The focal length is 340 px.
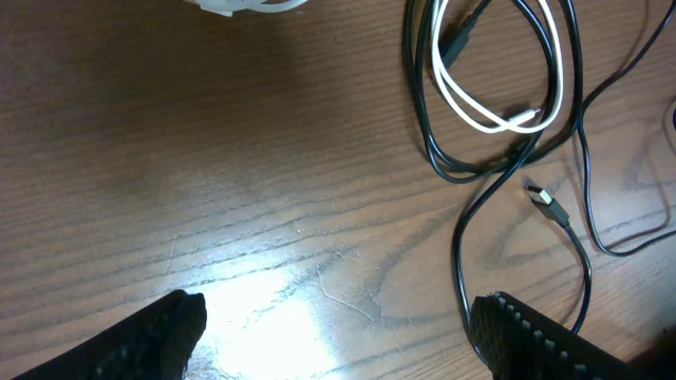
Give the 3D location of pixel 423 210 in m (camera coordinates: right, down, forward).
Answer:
(0.051, 0.012, 0.212)

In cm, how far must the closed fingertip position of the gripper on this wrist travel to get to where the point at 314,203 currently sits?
9.8

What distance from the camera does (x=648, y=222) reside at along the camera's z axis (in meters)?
0.28

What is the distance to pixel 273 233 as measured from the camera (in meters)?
0.18

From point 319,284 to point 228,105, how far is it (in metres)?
0.11

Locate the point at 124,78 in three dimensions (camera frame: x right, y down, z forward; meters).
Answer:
(-0.097, -0.050, 0.152)

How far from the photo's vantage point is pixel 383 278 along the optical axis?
0.21 metres

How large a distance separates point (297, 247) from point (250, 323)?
4.8 centimetres

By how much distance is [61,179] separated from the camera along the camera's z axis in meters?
0.15

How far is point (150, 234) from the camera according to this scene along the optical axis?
0.538ft

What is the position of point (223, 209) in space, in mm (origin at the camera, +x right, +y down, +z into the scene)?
(-59, 10, 174)

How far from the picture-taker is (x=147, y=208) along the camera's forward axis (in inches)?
6.38

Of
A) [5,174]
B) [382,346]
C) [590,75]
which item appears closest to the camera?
[5,174]

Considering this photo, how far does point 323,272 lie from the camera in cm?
19.6

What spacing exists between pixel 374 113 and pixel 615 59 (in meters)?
0.20

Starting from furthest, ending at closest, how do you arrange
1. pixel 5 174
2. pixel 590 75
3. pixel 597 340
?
1. pixel 597 340
2. pixel 590 75
3. pixel 5 174

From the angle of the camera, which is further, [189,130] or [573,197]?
[573,197]

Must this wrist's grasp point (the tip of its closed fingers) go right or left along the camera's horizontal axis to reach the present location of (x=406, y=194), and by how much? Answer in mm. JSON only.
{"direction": "right", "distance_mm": 40}

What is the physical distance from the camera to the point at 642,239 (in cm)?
28.4

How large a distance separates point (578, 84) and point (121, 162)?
0.28 m

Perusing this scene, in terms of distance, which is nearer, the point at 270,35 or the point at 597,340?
the point at 270,35

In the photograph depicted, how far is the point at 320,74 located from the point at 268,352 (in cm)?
15.5

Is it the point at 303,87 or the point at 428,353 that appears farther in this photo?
the point at 428,353

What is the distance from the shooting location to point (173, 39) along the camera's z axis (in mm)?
157

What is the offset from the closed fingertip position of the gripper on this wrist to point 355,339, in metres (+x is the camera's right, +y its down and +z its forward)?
(0.010, 0.057, 0.113)

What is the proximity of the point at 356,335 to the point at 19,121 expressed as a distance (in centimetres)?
19.7

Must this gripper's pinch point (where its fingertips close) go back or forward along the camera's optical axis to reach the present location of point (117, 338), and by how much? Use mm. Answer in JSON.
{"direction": "back", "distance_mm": 28}
